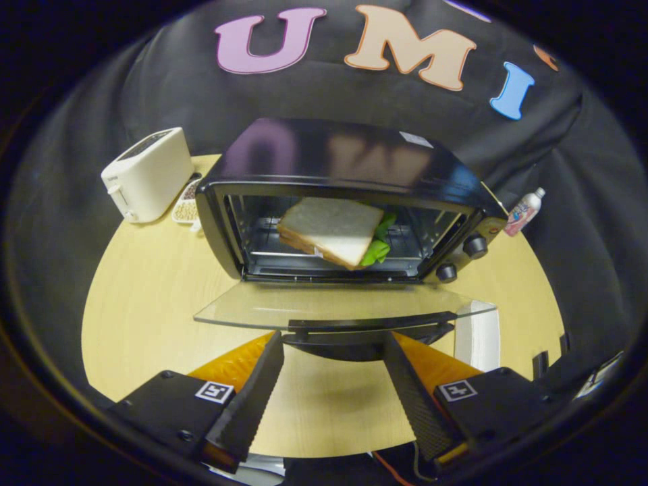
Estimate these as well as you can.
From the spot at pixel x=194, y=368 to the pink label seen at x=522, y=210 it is 32.3 inches.
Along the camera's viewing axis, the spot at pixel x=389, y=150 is 9.8 inches out.
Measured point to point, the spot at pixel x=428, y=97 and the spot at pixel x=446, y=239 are 21.5 inches apart.
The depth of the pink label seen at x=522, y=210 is 16.7 inches.
